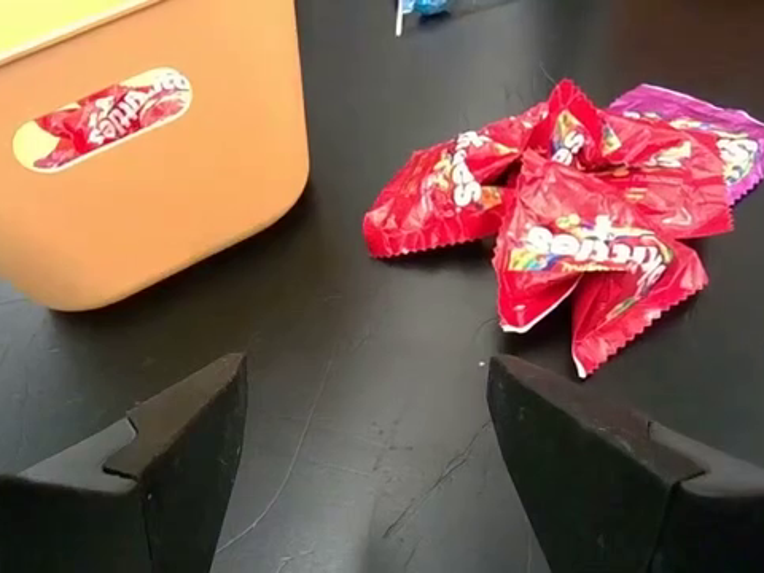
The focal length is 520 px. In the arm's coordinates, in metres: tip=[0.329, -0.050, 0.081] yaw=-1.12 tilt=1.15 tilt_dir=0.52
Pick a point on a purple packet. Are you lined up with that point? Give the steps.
Purple packet: at (756, 145)
Going straight down, the gripper lands at: (393, 518)
Error right in the picture ≈ 0.172 m
Error up in the picture ≈ 0.135 m
Picture right, in the arm's axes = (cos(yaw), sin(yaw)) = (cos(-1.12), sin(-1.12)) = (0.436, -0.900)
Picture up, in the arm's axes = (-sin(yaw), cos(yaw)) = (0.900, 0.436)
Move = error right · picture right + error up · picture up = 0.172 · (0.436, -0.900) + 0.135 · (0.900, 0.436) = (0.196, -0.096) m
Target = tip + move = (0.329, -0.050) + (0.196, -0.096) = (0.525, -0.146) m
Length of the move = √(0.196² + (-0.096)²) = 0.218 m
Lined up (within 0.02 m)? 0.218 ≥ 0.02, so no
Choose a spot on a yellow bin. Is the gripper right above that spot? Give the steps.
Yellow bin: at (78, 128)
Going straight down, the gripper lands at: (393, 518)
Error right in the picture ≈ -0.151 m
Error up in the picture ≈ 0.203 m
Picture right, in the arm's axes = (cos(yaw), sin(yaw)) = (cos(-1.12), sin(-1.12)) = (0.436, -0.900)
Picture up, in the arm's axes = (-sin(yaw), cos(yaw)) = (0.900, 0.436)
Move = error right · picture right + error up · picture up = -0.151 · (0.436, -0.900) + 0.203 · (0.900, 0.436) = (0.117, 0.224) m
Target = tip + move = (0.329, -0.050) + (0.117, 0.224) = (0.446, 0.174) m
Length of the move = √(0.117² + 0.224²) = 0.253 m
Lined up (within 0.02 m)? 0.253 ≥ 0.02, so no
